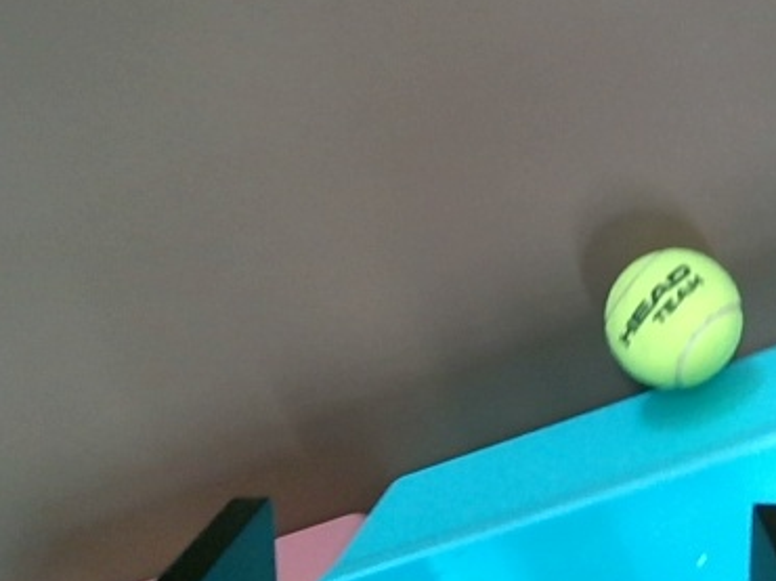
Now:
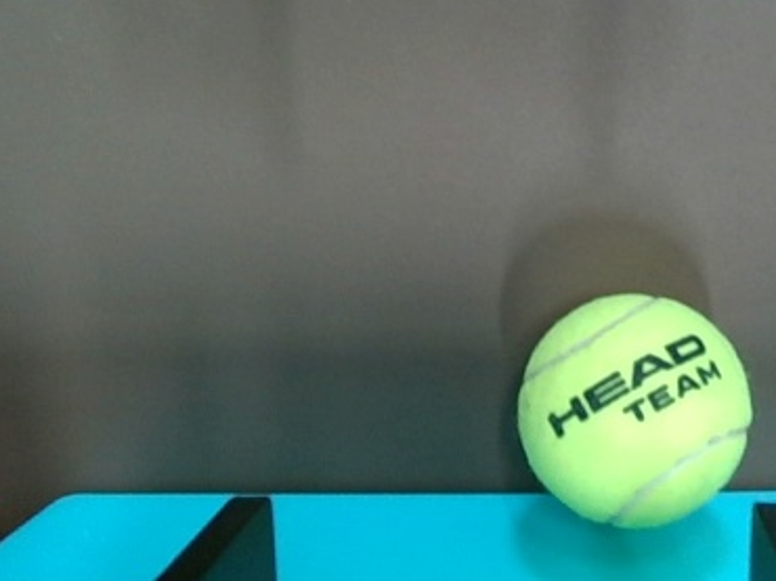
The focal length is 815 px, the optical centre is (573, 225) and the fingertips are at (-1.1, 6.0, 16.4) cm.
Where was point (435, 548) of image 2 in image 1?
[596, 436]
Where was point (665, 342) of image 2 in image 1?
[667, 274]
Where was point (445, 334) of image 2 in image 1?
[557, 316]
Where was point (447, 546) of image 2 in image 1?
[603, 433]
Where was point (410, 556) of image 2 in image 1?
[583, 444]
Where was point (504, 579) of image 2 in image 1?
[640, 435]
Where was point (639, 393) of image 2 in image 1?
[658, 307]
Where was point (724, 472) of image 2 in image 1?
[731, 335]
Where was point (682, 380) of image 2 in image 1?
[680, 291]
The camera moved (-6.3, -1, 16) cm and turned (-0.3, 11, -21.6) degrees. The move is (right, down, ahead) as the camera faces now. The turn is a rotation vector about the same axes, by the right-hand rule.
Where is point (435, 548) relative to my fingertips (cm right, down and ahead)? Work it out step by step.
Match in image 1: (596, 436)
Lens distortion: small
Without the rotation = (596, 436) rotated by (0.3, -11, 21.6) degrees = (361, 400)
Disparity in y = 400 − 548 = -148 px
Pixels from centre = 400 − 225 = 175 px
Depth = (focal length × move down − pixels from centre × move ahead) ÷ disparity = (815 × (-1) − 175 × 16) ÷ (-148) = (-815 − 2800) ÷ (-148) = -3615 ÷ (-148) = 24.4 cm
Right of the camera = (x − centre x) × depth ÷ focal length = (435 − 573) × 24.4 ÷ 815 = -4.1 cm
Down from the camera = (y − centre y) × depth ÷ focal length = (548 − 225) × 24.4 ÷ 815 = 9.7 cm
From the fingertips = (right, down, depth) − fingertips = (-4.1, 9.7, 24.4) − (-1.1, 6.0, 16.4) = (-3.0, 3.7, 8.0) cm
If I closed now, would that point be between the fingertips? no
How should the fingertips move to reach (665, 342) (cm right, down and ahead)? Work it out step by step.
Match in image 1: (667, 274)
Lens distortion: small
Without the rotation = (667, 274) rotated by (0.3, -11, 21.6) degrees = (490, 272)
Disparity in x = 490 − 665 = -175 px
Pixels from centre = 490 − 573 = -83 px
Depth = (focal length × move right − pixels from centre × move ahead) ÷ disparity = (815 × (-6.3) − (-83) × 16) ÷ (-175) = (-5134.5 − (-1328)) ÷ (-175) = -3806.5 ÷ (-175) = 21.8 cm
Right of the camera = (x − centre x) × depth ÷ focal length = (665 − 573) × 21.8 ÷ 815 = 2.5 cm
Down from the camera = (y − centre y) × depth ÷ focal length = (342 − 225) × 21.8 ÷ 815 = 3.1 cm
From the fingertips = (right, down, depth) − fingertips = (2.5, 3.1, 21.8) − (-1.1, 6.0, 16.4) = (3.6, -2.9, 5.4) cm
If I closed now, would that point be between the fingertips? no
